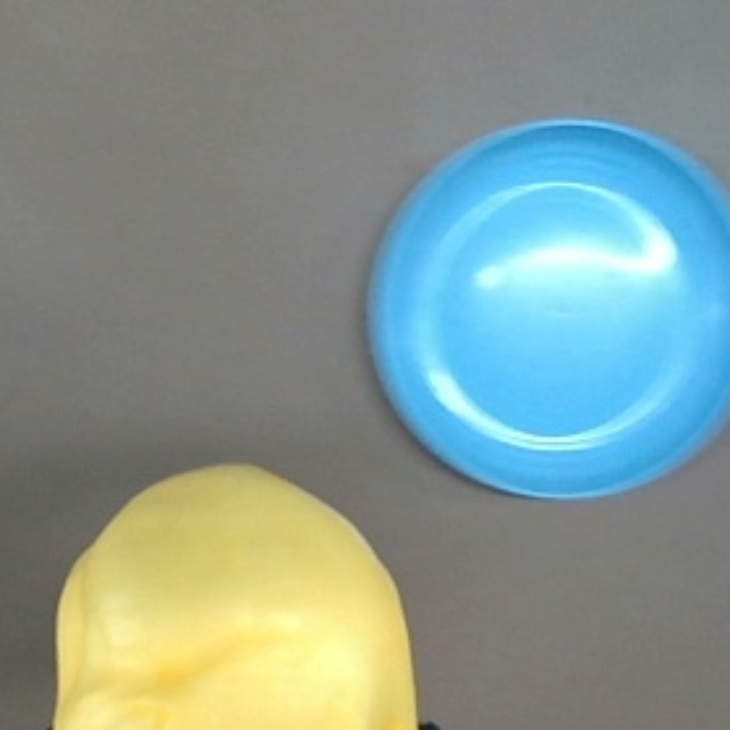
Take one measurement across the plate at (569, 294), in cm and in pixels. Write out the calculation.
Real span ≈ 19.9 cm
Edges: (567, 121), (567, 495)
Span in pixels = 495 - 121 = 374 px
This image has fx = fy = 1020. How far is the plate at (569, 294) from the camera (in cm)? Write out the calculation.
Distance from the camera = focal length × real span / span in pixels = 1020 × 19.9 / 374 = 54.3 cm
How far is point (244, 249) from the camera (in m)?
0.563
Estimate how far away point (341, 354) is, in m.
0.564
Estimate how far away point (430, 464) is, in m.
0.565
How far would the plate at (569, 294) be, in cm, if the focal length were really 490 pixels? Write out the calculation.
Distance from the camera = focal length × real span / span in pixels = 490 × 19.9 / 374 = 26.1 cm
